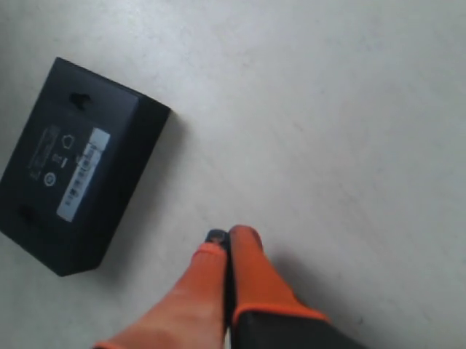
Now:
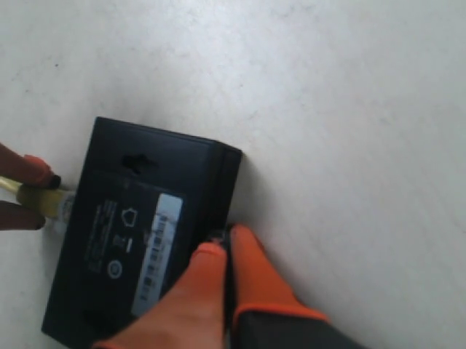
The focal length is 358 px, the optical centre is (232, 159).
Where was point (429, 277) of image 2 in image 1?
[283, 148]
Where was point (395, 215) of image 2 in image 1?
[259, 113]
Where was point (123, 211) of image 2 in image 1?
[64, 136]
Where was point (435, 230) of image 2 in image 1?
[284, 116]
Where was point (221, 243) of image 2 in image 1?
on the gripper
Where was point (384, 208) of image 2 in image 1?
[252, 110]
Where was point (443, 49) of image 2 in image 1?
out of view
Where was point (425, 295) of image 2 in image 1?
[282, 161]
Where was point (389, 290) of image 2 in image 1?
[260, 164]
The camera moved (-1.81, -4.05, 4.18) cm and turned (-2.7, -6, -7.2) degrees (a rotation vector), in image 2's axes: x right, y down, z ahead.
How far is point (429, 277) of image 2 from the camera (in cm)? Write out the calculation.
Same point in image 1: (283, 148)
Lens distortion: small
With the camera's turn undone = (283, 148) rotated by (2.7, 6, 7.2) degrees = (324, 140)
Parallax in y = 140 - 277 = -137 px
Pixels from centre = 140 - 159 = -19 px
Depth = (focal length * move down - pixels from centre * move ahead) / parallax = (358 * (-4.05) - (-19) * 4.18) / (-137) = (-1449.9 - (-79.42)) / (-137) = -1370.48 / (-137) = 10.0 cm
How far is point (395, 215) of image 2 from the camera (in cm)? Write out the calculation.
Same point in image 1: (259, 113)
Lens distortion: small
With the camera's turn undone = (259, 113) rotated by (2.7, 6, 7.2) degrees = (304, 101)
Parallax in y = 101 - 215 = -114 px
Pixels from centre = 101 - 159 = -58 px
Depth = (focal length * move down - pixels from centre * move ahead) / parallax = (358 * (-4.05) - (-58) * 4.18) / (-114) = (-1449.9 - (-242.44)) / (-114) = -1207.46 / (-114) = 10.6 cm
